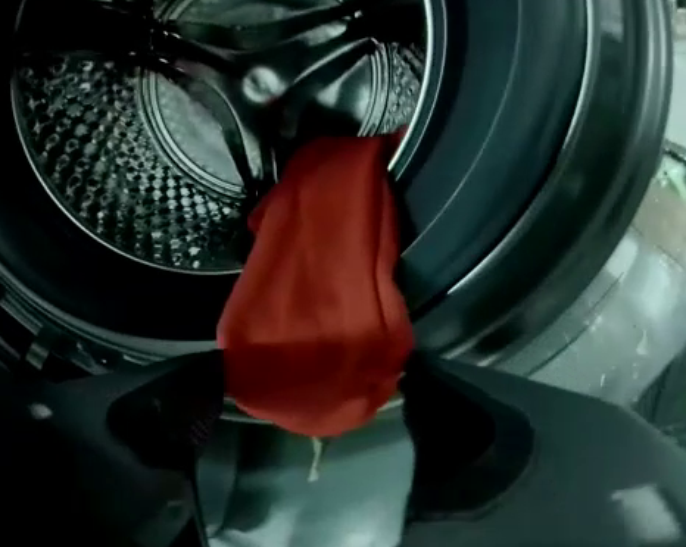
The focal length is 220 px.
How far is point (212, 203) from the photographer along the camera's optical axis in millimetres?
422

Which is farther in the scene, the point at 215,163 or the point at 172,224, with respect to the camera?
the point at 215,163

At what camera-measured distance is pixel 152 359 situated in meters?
0.120

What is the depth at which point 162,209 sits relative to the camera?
1.027ft

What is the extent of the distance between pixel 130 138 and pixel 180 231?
0.217 metres

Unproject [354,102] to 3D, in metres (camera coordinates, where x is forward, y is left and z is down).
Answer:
(0.365, -0.030, -0.335)

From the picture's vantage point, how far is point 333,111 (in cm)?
37.4

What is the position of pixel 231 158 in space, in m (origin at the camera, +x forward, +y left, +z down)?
(0.401, 0.236, -0.247)

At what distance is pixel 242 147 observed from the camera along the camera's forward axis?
387 mm

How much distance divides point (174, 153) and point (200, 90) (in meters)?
0.153

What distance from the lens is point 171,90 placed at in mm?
278

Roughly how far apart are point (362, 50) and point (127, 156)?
0.478 meters

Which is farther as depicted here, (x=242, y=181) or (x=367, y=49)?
(x=242, y=181)

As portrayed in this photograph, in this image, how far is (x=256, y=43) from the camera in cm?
25.2

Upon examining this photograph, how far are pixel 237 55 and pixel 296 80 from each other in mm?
125

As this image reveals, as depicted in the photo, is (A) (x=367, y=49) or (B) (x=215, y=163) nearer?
(A) (x=367, y=49)

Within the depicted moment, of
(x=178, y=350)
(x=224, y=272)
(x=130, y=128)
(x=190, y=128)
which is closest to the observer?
(x=178, y=350)

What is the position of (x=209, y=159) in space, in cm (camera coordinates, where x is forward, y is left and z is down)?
(39.6, 29.0, -24.7)

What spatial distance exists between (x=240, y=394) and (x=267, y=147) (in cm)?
46.5

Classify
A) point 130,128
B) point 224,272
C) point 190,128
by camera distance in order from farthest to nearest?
1. point 190,128
2. point 130,128
3. point 224,272

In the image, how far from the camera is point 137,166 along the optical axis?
27.9cm

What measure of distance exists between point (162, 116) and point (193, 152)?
0.349 ft

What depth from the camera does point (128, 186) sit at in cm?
25.9
